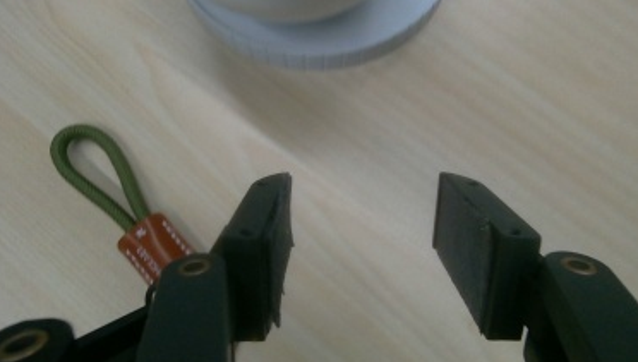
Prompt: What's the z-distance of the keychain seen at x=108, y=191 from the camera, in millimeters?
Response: Around 199 millimeters

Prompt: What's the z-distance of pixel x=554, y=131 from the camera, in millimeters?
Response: Around 203 millimeters

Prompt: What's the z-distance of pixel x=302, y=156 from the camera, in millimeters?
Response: Around 202 millimeters

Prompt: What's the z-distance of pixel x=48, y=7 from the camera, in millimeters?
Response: Around 222 millimeters

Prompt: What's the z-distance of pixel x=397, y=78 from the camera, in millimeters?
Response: Around 212 millimeters

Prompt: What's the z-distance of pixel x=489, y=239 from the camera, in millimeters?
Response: Around 73 millimeters

